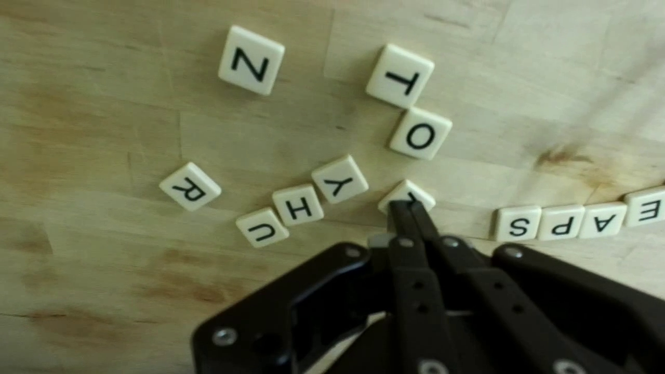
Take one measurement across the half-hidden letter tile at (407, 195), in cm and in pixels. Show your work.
Physical size ≈ 2.0 cm
Endpoints: (383, 198), (430, 194)
Apparent size = sqrt((430 - 383)^2 + (198 - 194)^2) = 47 px
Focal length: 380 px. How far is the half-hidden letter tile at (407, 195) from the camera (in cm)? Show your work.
Distance = focal length * physical size / apparent size = 380 * 2.0 / 47 = 16.2 cm
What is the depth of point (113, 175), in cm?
16.2
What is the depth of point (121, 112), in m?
0.14
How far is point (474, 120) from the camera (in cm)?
15.0
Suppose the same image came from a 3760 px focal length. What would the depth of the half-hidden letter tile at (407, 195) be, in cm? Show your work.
Distance = focal length * physical size / apparent size = 3760 * 2.0 / 47 = 160.0 cm
